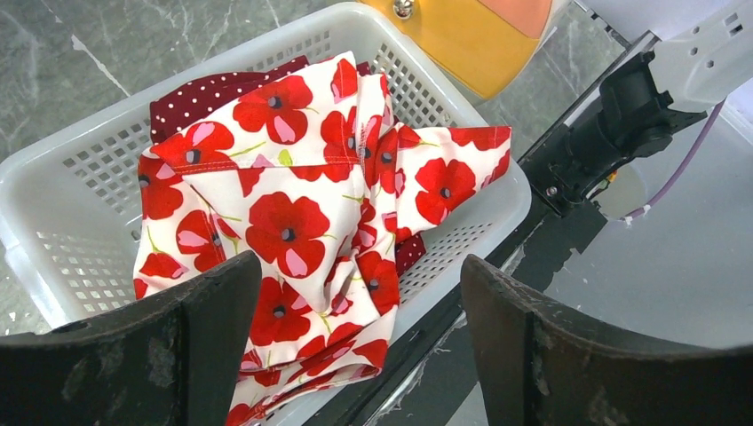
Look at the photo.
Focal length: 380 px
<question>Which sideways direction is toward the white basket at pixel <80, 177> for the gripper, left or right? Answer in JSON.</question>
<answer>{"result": "left"}</answer>
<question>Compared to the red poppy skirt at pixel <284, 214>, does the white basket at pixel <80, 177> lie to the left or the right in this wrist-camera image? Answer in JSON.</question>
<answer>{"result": "left"}</answer>
